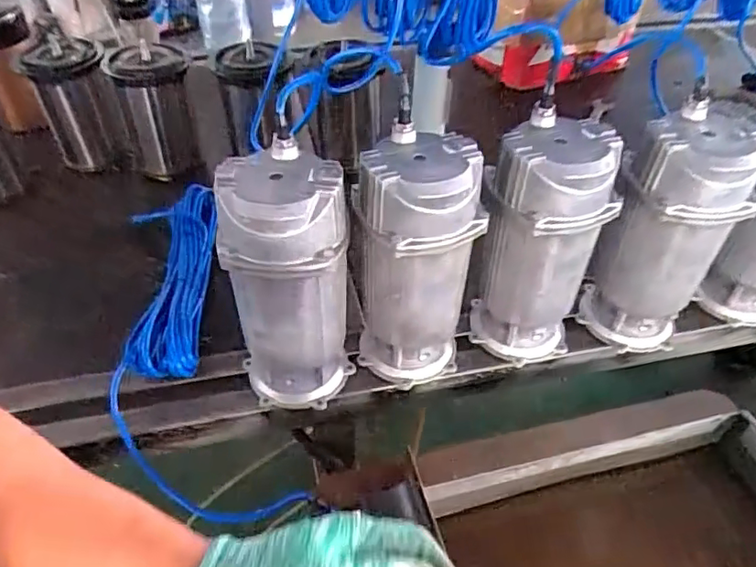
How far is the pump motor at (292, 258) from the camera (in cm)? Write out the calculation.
Edge pixels: (277, 139), (289, 409)
Physical size ≈ 30.2 cm
Size in the image = √((289 - 277)² + (409 - 139)²) = 270 px
Focal length ≈ 570 px
Distance from the camera = focal length · physical size / size in the image = 570 · 30.2 / 270 = 63.8 cm
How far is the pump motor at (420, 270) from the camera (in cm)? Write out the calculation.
Edge pixels: (412, 122), (420, 383)
Physical size ≈ 30.4 cm
Size in the image = √((420 - 412)² + (383 - 122)²) = 261 px
Distance from the camera = focal length · physical size / size in the image = 570 · 30.4 / 261 = 66.4 cm
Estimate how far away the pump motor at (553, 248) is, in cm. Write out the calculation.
Edge pixels: (597, 118), (494, 356)
Physical size ≈ 31.2 cm
Size in the image = √((597 - 494)² + (356 - 118)²) = 259 px
Distance from the camera = focal length · physical size / size in the image = 570 · 31.2 / 259 = 68.7 cm
